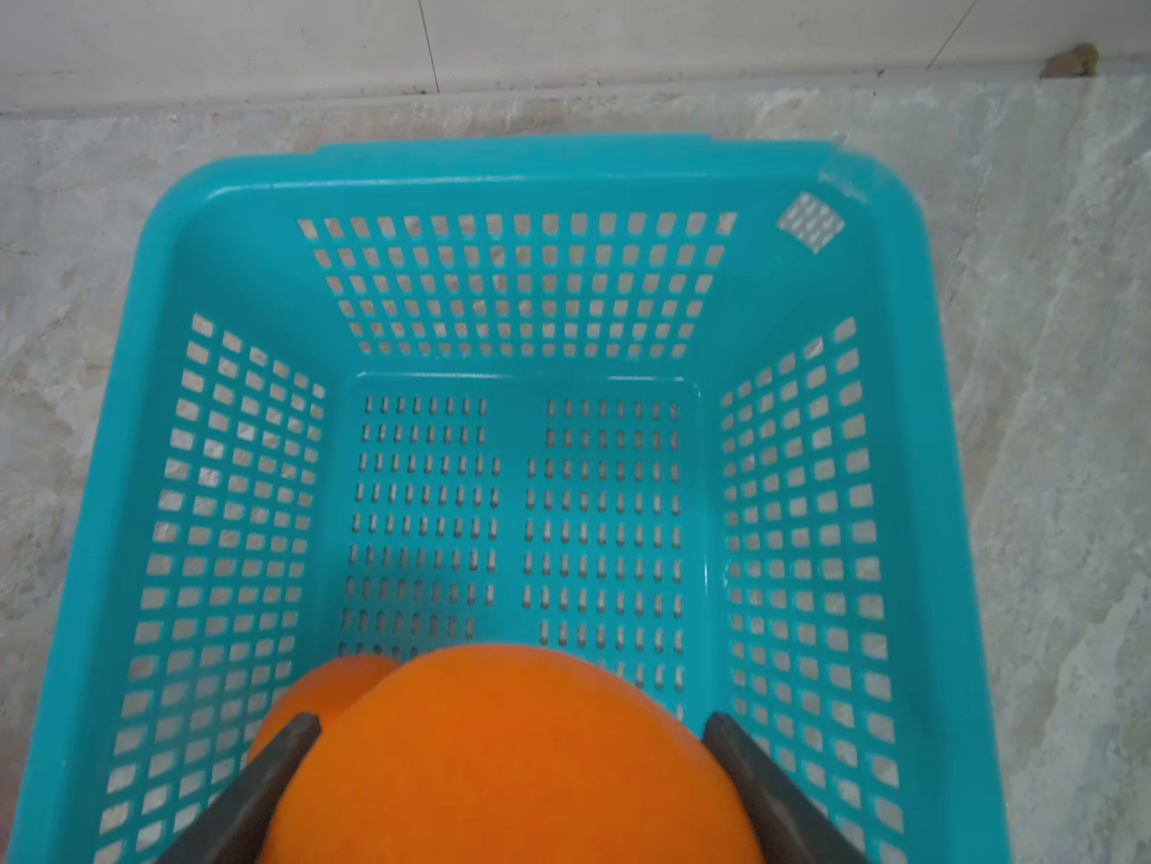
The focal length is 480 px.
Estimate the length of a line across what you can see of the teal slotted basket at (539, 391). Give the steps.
Actual size: about 26.1 cm
Opposite edges: (85, 500), (960, 500)
Apparent size = 960 - 85 = 875 px
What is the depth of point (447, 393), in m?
0.271
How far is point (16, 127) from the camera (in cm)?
34.1
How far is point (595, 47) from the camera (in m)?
0.290
